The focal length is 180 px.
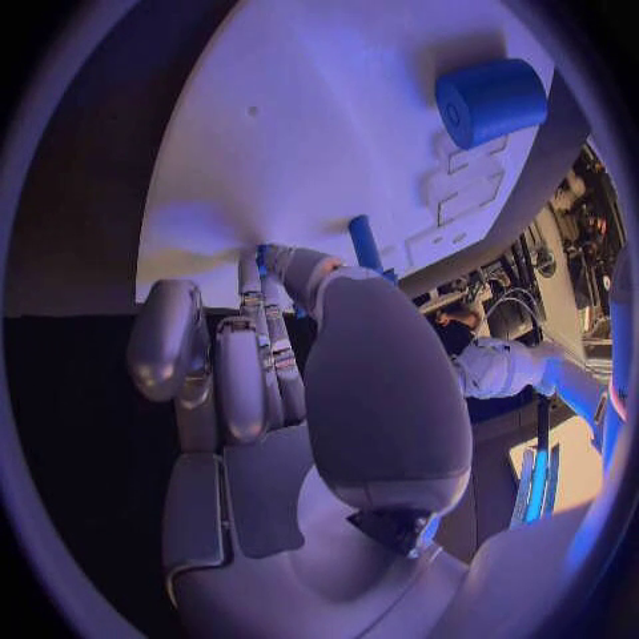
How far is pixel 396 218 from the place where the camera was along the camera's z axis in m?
0.155

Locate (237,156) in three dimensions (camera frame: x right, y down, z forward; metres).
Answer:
(-0.040, -0.066, 0.073)

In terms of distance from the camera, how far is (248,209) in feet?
0.348

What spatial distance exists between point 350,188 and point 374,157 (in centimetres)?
2.5

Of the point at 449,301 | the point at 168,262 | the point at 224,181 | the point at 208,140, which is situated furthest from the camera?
the point at 449,301

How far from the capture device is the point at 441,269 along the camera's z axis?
1.236 feet

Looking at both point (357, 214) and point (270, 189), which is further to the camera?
point (357, 214)

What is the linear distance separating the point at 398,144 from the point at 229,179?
103 millimetres

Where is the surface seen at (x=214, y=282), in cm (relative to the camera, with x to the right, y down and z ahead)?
(-10.5, -2.9, 16.9)

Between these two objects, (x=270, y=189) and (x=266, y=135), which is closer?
(x=266, y=135)

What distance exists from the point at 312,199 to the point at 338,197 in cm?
2.0

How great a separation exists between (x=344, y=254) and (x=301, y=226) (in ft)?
0.231

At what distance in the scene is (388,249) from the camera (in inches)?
8.07

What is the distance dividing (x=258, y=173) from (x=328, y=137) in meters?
0.041

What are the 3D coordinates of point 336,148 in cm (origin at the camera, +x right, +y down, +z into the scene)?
(1.2, -7.7, 8.4)

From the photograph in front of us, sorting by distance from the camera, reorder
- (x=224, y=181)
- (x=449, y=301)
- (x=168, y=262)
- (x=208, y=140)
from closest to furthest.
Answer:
(x=208, y=140) < (x=224, y=181) < (x=168, y=262) < (x=449, y=301)

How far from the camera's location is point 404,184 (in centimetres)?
11.6

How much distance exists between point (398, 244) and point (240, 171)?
0.185m

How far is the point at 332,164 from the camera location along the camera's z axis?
0.094 meters

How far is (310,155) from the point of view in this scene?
8.5 cm

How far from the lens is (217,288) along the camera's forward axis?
0.590 ft

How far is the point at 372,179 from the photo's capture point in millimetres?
109

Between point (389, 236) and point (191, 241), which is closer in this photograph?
point (191, 241)
